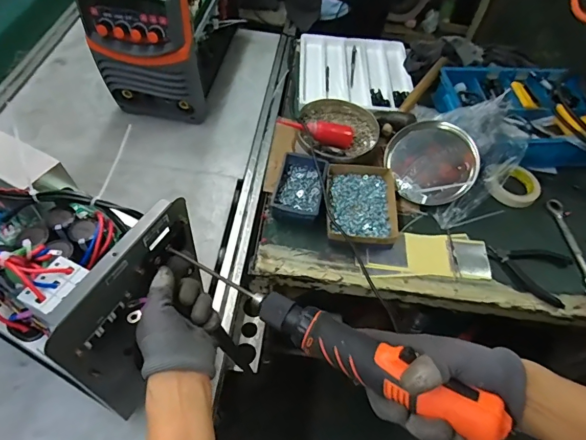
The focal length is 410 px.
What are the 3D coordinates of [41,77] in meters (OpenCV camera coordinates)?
(-0.651, -0.369, 1.053)

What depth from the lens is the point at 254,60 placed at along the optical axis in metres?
1.15

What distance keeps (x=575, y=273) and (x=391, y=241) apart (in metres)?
0.38

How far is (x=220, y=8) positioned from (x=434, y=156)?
2.122 feet

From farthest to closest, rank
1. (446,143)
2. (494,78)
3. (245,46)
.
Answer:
(245,46) → (494,78) → (446,143)

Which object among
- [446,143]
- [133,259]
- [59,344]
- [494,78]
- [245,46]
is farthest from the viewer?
[245,46]

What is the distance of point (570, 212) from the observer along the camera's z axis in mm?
888

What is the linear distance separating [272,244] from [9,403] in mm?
482

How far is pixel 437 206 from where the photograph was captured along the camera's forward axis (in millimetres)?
850

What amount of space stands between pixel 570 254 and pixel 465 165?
0.27 meters

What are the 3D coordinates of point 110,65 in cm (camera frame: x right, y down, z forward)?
(-37.8, -31.9, 84.4)

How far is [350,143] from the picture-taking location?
0.91m

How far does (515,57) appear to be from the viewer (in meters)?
1.08

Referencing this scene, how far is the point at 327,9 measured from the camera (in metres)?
1.23

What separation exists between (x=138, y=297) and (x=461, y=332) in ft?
3.14

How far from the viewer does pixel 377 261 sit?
80.1 cm

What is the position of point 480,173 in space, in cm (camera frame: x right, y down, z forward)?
(39.8, -9.9, 86.3)

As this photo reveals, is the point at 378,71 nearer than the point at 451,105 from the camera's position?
No

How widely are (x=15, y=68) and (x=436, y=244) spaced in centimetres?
115.1

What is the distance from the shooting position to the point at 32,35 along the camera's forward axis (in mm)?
1138

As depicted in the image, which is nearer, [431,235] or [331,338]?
[331,338]

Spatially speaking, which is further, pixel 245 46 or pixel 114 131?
pixel 245 46

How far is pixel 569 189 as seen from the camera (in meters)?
0.93
